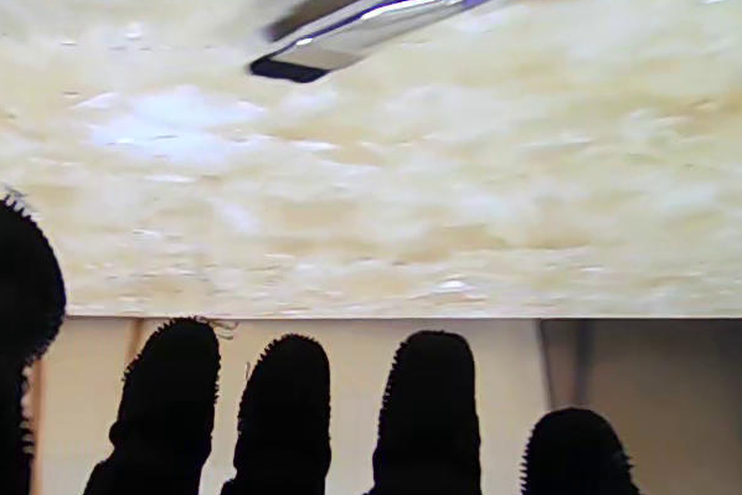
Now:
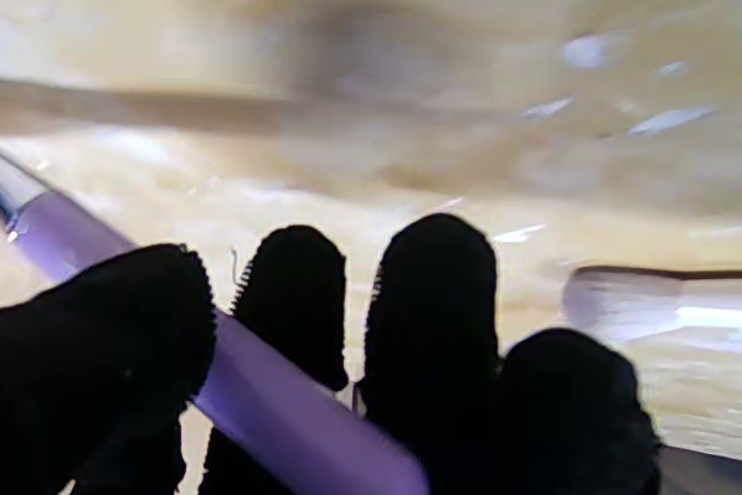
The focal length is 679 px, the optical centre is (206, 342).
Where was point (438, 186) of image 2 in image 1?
out of view
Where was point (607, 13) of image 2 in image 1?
out of view
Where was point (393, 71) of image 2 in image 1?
out of view
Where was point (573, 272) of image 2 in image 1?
out of view
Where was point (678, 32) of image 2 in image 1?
out of view
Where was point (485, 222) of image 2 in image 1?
out of view
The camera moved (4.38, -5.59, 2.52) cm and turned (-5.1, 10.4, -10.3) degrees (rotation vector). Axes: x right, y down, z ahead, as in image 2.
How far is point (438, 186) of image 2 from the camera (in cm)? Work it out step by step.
Match in image 1: out of view, so can't triangulate
Depth ≈ 13.5 cm
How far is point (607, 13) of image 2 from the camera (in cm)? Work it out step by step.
Match in image 1: out of view, so can't triangulate
Depth ≈ 8.0 cm
